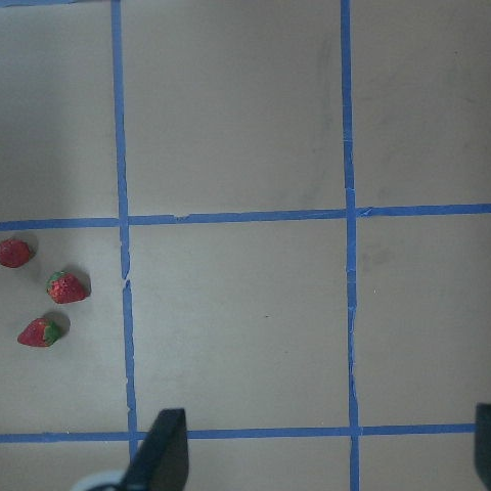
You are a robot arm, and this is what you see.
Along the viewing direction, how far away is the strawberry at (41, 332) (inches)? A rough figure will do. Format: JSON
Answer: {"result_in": 19}
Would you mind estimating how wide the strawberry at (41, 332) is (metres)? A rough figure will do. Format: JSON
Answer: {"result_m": 0.03}
